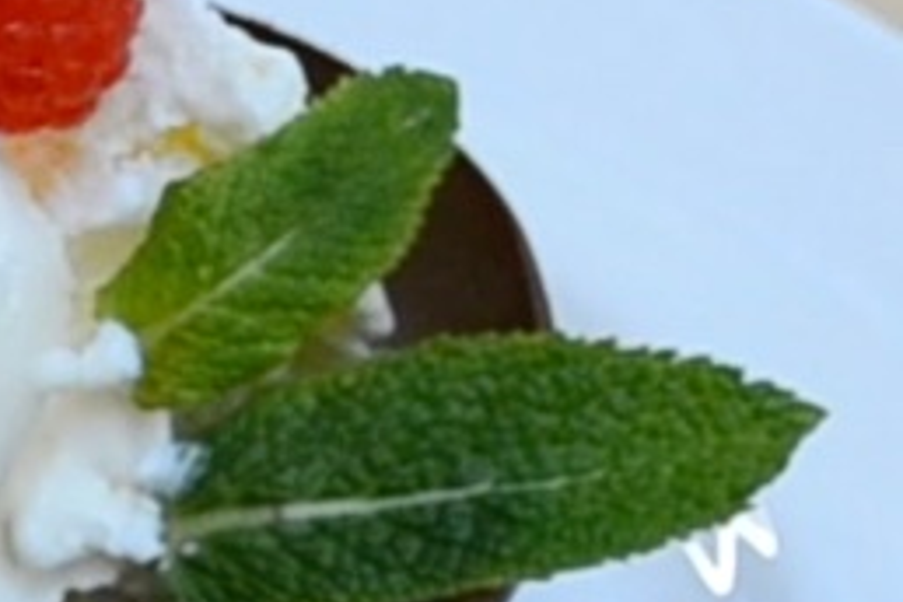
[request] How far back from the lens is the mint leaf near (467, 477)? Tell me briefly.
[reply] Around 13.3 in.
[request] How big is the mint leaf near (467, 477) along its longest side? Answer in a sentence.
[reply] It comes to about 1.6 in.
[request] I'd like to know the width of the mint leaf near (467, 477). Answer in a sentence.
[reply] It's about 0.6 in across.
